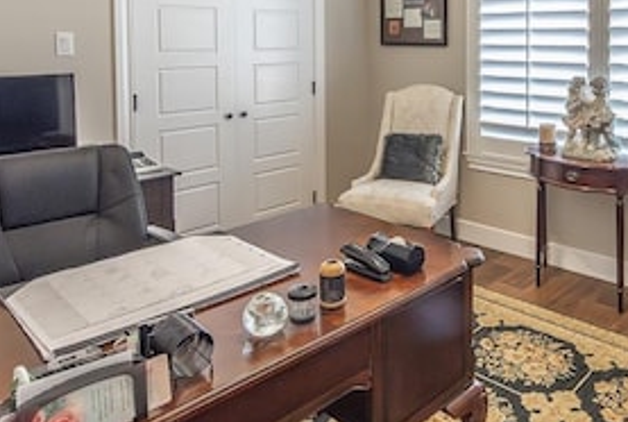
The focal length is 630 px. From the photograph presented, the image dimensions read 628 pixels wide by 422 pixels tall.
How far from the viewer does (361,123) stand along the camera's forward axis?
15.9 ft

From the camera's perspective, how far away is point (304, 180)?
4.60 meters

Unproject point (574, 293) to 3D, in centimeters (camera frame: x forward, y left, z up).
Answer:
(351, -145, -44)

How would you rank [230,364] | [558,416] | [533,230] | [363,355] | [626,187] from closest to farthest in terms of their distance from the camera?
[230,364], [363,355], [558,416], [626,187], [533,230]

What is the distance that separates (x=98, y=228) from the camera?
2.04 meters

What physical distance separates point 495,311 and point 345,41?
7.55ft

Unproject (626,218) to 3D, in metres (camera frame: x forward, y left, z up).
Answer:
(3.49, -1.77, -0.04)

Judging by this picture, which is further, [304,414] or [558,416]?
[558,416]

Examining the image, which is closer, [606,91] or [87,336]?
[87,336]

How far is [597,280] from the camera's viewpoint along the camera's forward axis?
3.67m

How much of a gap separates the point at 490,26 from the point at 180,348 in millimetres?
3353

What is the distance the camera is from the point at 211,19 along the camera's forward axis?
12.6ft

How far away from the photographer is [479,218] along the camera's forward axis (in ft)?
14.1

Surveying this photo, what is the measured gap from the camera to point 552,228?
12.6 ft

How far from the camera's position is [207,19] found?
12.5ft

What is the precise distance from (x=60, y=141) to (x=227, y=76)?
119 cm

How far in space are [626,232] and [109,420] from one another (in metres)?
3.19

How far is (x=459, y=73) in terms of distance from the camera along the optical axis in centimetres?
418

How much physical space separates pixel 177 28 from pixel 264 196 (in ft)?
4.20

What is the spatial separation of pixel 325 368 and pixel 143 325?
400 millimetres

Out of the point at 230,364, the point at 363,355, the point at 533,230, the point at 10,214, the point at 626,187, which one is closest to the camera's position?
the point at 230,364

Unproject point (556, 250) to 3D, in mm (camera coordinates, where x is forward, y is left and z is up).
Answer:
(3853, -1492, -228)

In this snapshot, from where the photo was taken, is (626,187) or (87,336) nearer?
(87,336)
